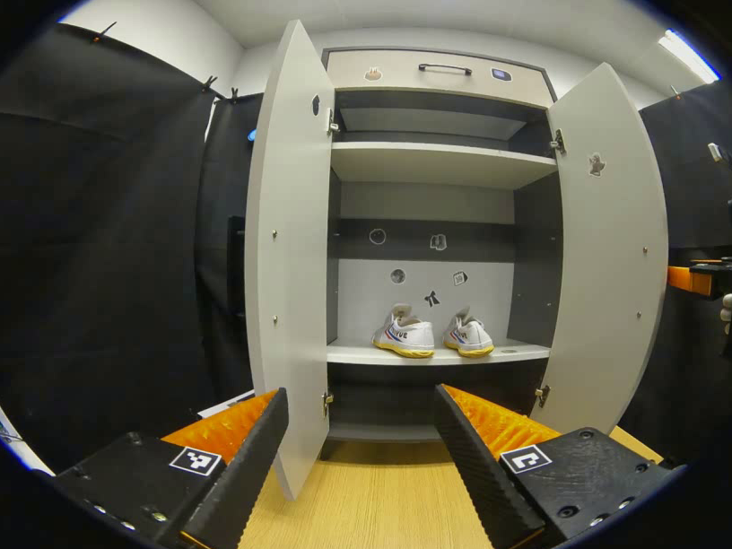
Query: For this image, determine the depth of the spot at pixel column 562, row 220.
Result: 47.5 centimetres
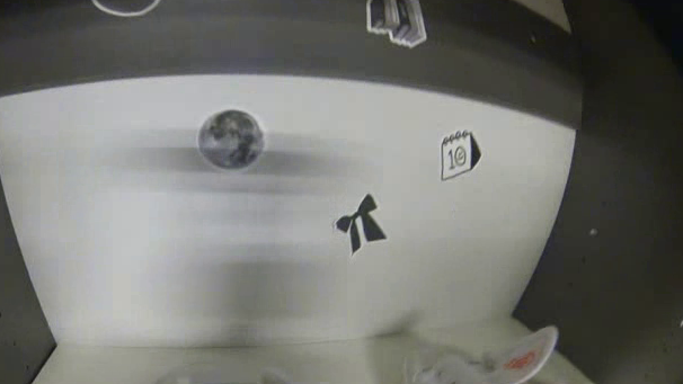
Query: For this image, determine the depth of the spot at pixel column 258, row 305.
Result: 25.6 centimetres
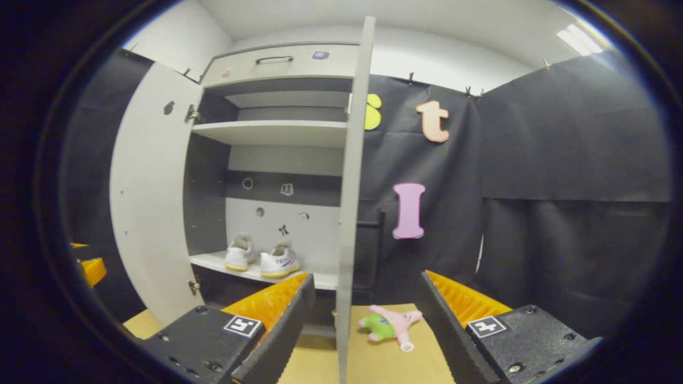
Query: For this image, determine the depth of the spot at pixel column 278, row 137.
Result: 60.3 centimetres
